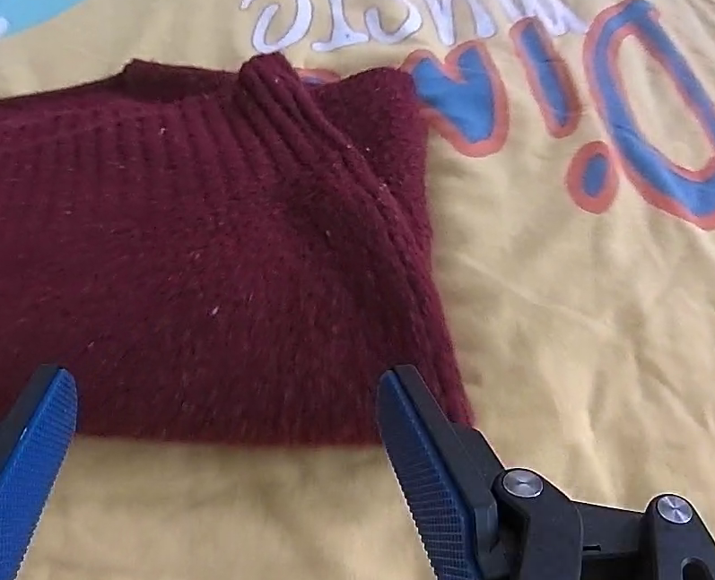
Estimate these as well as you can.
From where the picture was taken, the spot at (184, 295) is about 0.227 m away.
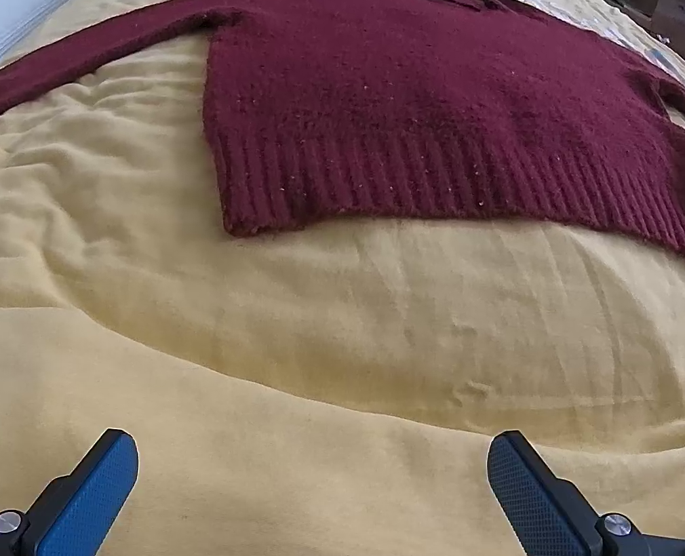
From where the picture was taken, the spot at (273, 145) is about 0.257 m away.
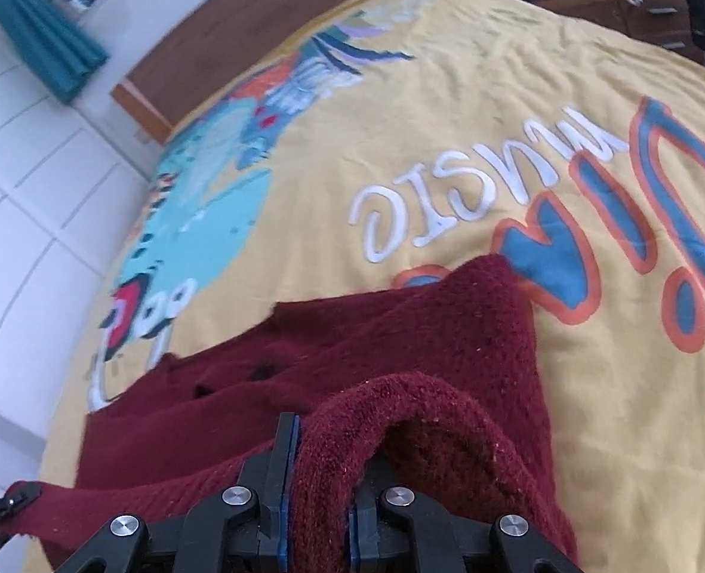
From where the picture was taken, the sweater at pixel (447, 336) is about 0.202 m away.
